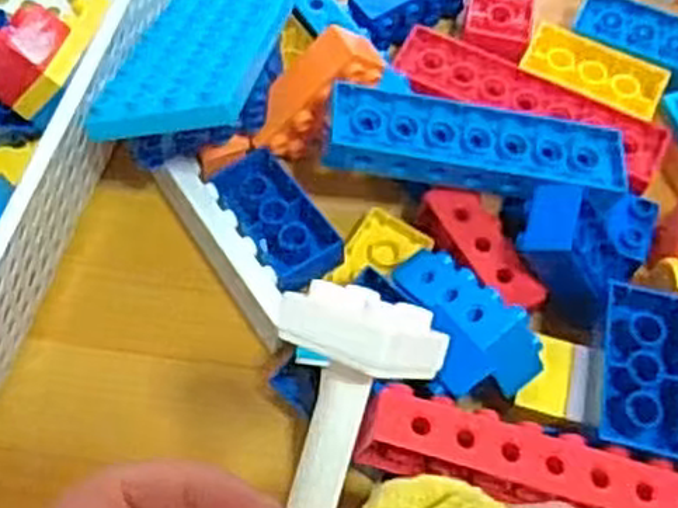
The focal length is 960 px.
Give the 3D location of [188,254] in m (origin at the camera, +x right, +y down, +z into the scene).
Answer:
(-0.071, 0.000, 0.442)

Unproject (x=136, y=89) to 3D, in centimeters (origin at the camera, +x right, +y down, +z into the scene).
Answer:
(-8.3, -6.8, 38.2)

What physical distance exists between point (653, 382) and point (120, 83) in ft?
0.782

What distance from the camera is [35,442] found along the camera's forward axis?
38.9cm

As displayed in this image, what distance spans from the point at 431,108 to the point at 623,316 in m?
0.114

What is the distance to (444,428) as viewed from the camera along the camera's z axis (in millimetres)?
347

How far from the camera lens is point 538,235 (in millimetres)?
395

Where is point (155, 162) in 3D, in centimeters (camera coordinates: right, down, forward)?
(-8.0, -4.0, 40.8)

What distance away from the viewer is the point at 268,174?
0.435 m

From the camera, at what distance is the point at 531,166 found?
1.391ft

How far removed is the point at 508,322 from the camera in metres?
0.373

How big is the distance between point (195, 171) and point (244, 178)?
24 mm

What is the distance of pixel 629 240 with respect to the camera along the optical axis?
43.6 centimetres

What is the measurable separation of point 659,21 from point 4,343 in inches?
13.93

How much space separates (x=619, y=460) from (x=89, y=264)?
9.12 inches

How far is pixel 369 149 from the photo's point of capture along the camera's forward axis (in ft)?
1.321

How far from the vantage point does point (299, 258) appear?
0.412 m
